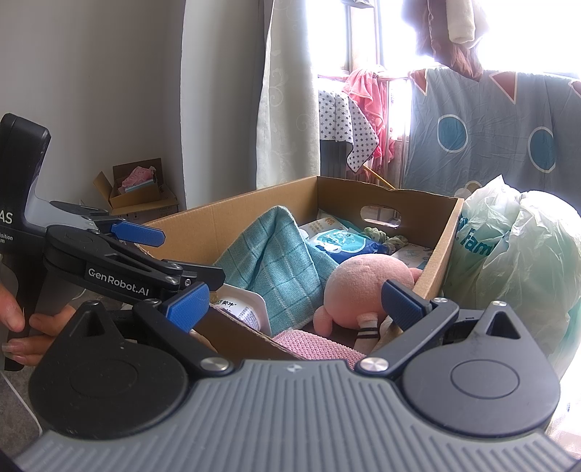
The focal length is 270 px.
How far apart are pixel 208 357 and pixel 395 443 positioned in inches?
1.91

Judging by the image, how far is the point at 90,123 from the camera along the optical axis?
88.0cm

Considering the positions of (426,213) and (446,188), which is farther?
(446,188)

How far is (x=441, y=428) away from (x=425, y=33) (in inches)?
54.69

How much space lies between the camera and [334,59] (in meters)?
2.387

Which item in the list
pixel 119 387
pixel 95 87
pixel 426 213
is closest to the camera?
pixel 119 387

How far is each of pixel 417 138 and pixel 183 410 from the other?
1.899 m

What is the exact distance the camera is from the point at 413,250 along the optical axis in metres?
0.416

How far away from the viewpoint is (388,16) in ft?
7.185

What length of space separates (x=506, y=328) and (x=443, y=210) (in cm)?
37.2

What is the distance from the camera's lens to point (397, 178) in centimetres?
191.3

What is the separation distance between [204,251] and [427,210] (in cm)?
35.5

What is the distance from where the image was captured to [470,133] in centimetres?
126.0

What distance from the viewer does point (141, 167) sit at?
1034 millimetres

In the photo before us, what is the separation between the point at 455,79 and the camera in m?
1.270

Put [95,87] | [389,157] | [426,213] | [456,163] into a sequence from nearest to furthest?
[426,213] < [95,87] < [456,163] < [389,157]

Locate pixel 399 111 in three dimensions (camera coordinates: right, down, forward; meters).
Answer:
(0.814, -0.919, 1.885)

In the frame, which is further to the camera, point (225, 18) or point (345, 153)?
point (345, 153)

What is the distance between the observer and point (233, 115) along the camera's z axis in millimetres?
831

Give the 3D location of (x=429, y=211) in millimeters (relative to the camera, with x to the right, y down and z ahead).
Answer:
(221, -28, 411)

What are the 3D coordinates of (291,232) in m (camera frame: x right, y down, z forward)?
(-0.006, 0.006, 0.331)

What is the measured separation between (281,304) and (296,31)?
1015 millimetres

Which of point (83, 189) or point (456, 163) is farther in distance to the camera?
point (456, 163)
